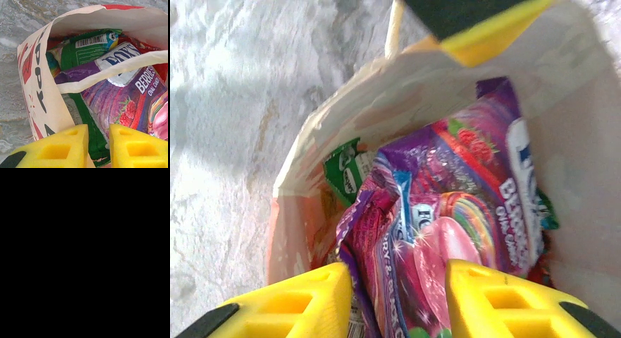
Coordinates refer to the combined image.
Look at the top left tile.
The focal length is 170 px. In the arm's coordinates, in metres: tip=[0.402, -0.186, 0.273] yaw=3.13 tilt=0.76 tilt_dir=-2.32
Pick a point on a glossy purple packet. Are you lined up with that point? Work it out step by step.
Glossy purple packet: pixel (137, 103)
Where the gripper would land if lowered vertically: (20, 98)
Error right in the image ≈ 0.049 m
Error up in the image ≈ 0.011 m (as if seen from straight overhead; perspective puts the point's pixel below the landing spot)
Image right, in the arm's axes = (cos(yaw), sin(yaw)) = (cos(3.13), sin(3.13)) = (-1.000, 0.012)
Image up, in the arm's axes = (-sin(yaw), cos(yaw)) = (-0.012, -1.000)
Move = error right · image right + error up · image up = 0.049 · (-1.000, 0.012) + 0.011 · (-0.012, -1.000) = (-0.049, -0.010) m
Goal = tip + move = (0.402, -0.186) + (-0.049, -0.010) = (0.353, -0.196) m
Length of the move = √((-0.049)² + (-0.010)²) = 0.050 m
Lined up (within 0.02 m)? 0.050 ≥ 0.02, so no
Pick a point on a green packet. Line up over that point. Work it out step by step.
Green packet: pixel (84, 46)
Where the gripper would land if lowered vertically: (20, 98)
Error right in the image ≈ 0.037 m
Error up in the image ≈ 0.067 m
Image right, in the arm's axes = (cos(yaw), sin(yaw)) = (cos(3.13), sin(3.13)) = (-1.000, 0.012)
Image up, in the arm's axes = (-sin(yaw), cos(yaw)) = (-0.012, -1.000)
Move = error right · image right + error up · image up = 0.037 · (-1.000, 0.012) + 0.067 · (-0.012, -1.000) = (-0.038, -0.067) m
Goal = tip + move = (0.402, -0.186) + (-0.038, -0.067) = (0.364, -0.253) m
Length of the move = √((-0.038)² + (-0.067)²) = 0.077 m
Lined up before moving (within 0.02 m)? 0.077 ≥ 0.02, so no
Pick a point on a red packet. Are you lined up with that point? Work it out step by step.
Red packet: pixel (157, 47)
Where the gripper would land if lowered vertically: (20, 98)
Error right in the image ≈ 0.130 m
Error up in the image ≈ 0.073 m
Image right, in the arm's axes = (cos(yaw), sin(yaw)) = (cos(3.13), sin(3.13)) = (-1.000, 0.012)
Image up, in the arm's axes = (-sin(yaw), cos(yaw)) = (-0.012, -1.000)
Move = error right · image right + error up · image up = 0.130 · (-1.000, 0.012) + 0.073 · (-0.012, -1.000) = (-0.131, -0.071) m
Goal = tip + move = (0.402, -0.186) + (-0.131, -0.071) = (0.271, -0.257) m
Length of the move = √((-0.131)² + (-0.071)²) = 0.149 m
Lined up (within 0.02 m)? 0.149 ≥ 0.02, so no
